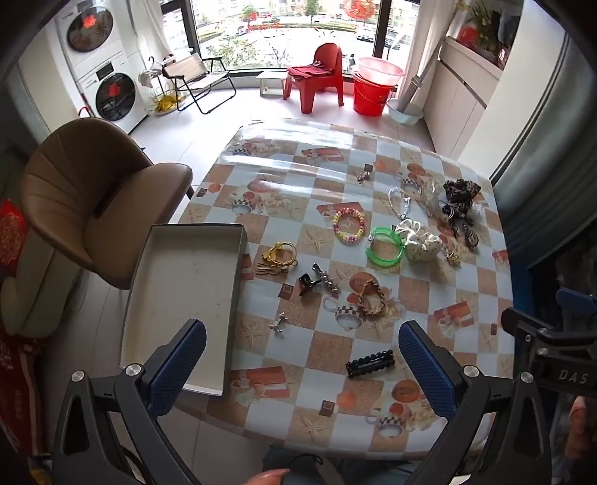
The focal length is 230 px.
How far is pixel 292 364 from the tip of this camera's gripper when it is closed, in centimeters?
24.0

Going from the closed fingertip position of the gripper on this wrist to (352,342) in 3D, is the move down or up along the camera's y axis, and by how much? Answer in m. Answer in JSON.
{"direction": "down", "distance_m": 0.105}

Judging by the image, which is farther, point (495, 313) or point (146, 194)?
point (146, 194)

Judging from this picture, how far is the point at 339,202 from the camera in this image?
46.5cm

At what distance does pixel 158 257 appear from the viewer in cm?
40.0

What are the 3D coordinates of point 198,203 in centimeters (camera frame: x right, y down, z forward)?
(-22.7, -11.4, 46.4)

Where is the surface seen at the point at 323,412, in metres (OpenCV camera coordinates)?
(0.034, 0.240, 0.292)

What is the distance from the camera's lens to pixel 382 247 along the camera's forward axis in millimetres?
420

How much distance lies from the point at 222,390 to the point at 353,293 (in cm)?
26.2

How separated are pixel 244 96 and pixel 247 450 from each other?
250.7 centimetres

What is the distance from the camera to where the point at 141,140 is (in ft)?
4.972

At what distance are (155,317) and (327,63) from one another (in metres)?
1.933

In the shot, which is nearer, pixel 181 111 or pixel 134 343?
pixel 134 343

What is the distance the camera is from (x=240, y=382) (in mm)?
314

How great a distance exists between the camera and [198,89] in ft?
5.116

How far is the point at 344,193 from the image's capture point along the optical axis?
1.562ft

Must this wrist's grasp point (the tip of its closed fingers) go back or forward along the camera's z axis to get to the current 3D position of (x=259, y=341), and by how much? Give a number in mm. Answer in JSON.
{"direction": "forward", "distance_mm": 214}

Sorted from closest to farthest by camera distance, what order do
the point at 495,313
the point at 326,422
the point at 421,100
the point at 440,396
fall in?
1. the point at 440,396
2. the point at 326,422
3. the point at 495,313
4. the point at 421,100

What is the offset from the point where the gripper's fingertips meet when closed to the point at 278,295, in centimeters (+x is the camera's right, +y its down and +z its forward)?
(-3.7, 3.2, 24.9)

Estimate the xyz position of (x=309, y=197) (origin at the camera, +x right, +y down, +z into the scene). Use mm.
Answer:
(16, -121, 471)

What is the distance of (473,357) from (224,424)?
45.9 centimetres

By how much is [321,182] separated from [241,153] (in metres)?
0.224

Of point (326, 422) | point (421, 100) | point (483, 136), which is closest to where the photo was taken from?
point (326, 422)

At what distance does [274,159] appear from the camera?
0.521m

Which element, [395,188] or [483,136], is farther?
[483,136]

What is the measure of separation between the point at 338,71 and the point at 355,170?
4.772ft

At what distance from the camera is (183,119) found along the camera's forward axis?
1596 mm
